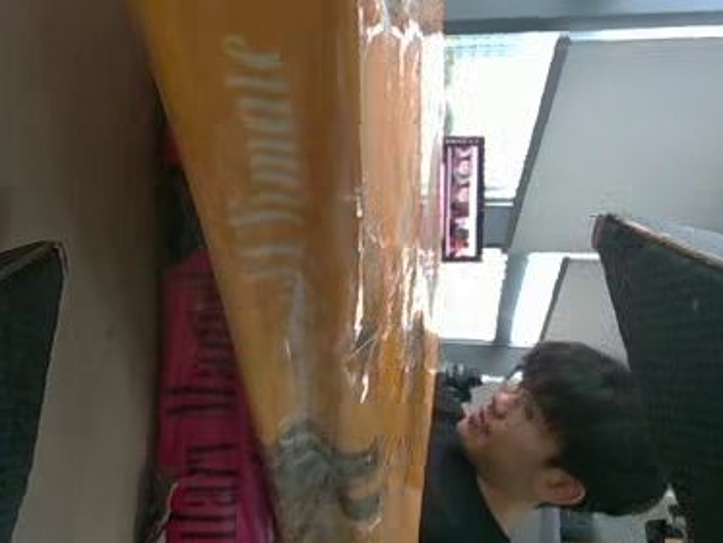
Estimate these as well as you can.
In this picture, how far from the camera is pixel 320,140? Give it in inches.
3.1 in
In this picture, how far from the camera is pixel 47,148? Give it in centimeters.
10.5 cm
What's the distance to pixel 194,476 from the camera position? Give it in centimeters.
14.9 cm
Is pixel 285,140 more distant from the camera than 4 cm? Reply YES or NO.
YES
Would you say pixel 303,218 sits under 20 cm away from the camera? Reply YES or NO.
YES
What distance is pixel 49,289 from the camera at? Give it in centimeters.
8.5 cm
